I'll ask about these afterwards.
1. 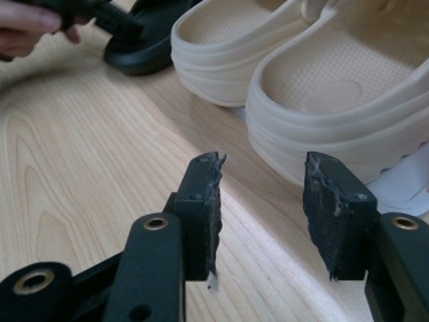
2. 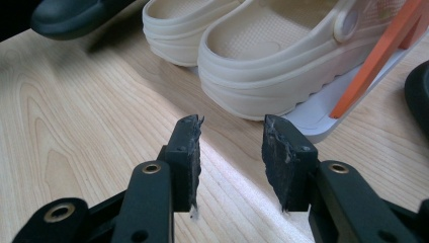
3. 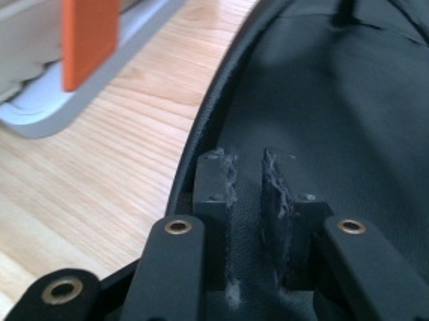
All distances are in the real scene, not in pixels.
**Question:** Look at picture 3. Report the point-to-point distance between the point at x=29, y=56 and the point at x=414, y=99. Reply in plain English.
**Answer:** I get 19.3 centimetres.

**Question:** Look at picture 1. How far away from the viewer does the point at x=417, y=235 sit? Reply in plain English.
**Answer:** I'd estimate 6.2 centimetres.

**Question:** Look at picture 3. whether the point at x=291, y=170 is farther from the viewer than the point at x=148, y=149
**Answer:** No

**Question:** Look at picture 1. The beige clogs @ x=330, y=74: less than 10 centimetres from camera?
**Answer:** No

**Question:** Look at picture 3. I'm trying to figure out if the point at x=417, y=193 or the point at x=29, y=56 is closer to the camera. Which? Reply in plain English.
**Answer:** The point at x=417, y=193 is the nearer one.

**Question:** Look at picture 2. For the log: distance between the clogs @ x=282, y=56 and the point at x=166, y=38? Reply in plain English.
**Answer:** Roughly 11.2 centimetres.

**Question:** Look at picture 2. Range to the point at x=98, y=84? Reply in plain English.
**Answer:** It's 26.1 centimetres away.

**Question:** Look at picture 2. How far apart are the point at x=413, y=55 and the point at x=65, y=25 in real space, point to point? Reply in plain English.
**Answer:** About 35.8 centimetres apart.

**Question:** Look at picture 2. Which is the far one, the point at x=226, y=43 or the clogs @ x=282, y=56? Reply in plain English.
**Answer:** Farther: the point at x=226, y=43

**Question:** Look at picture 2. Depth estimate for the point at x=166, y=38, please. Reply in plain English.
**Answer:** The point at x=166, y=38 sits about 20.1 centimetres away.

